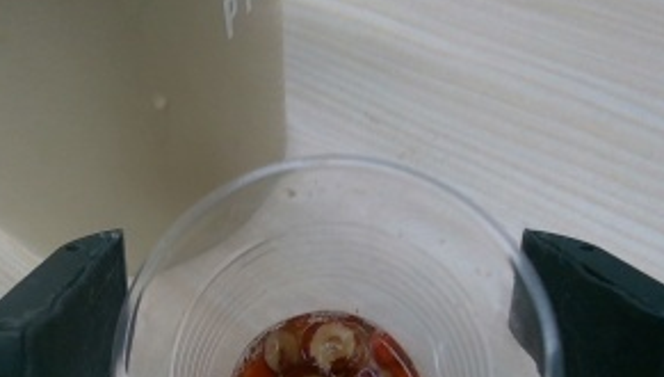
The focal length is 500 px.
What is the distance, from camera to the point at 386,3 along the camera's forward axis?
0.282 meters

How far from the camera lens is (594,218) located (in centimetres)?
20.5

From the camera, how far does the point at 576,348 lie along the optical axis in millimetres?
82

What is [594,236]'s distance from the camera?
0.657 ft

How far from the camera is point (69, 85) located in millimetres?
108

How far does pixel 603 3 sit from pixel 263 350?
258 millimetres

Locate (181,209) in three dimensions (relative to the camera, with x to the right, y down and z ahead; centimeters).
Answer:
(-5.2, 0.7, 16.5)

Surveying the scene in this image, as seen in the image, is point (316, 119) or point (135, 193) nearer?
point (135, 193)

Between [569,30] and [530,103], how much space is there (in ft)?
0.192

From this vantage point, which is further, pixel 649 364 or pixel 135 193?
pixel 135 193

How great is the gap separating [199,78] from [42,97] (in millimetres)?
40

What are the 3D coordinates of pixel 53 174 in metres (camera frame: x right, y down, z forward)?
(-0.078, -0.004, 0.131)

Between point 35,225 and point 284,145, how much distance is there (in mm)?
104

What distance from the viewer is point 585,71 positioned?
9.94 inches

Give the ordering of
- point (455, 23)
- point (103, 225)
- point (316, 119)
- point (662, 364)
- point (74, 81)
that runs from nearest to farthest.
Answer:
point (662, 364) < point (74, 81) < point (103, 225) < point (316, 119) < point (455, 23)

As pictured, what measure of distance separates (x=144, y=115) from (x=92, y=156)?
0.062 ft

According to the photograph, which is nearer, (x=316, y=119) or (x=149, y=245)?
(x=149, y=245)

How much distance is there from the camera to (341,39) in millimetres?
265

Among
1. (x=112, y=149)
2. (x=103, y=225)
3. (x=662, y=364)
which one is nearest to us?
(x=662, y=364)

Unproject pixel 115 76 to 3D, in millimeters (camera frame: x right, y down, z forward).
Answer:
(-51, -26, 112)

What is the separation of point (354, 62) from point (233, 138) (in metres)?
0.111

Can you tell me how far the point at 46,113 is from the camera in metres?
0.112

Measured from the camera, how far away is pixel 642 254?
196 mm
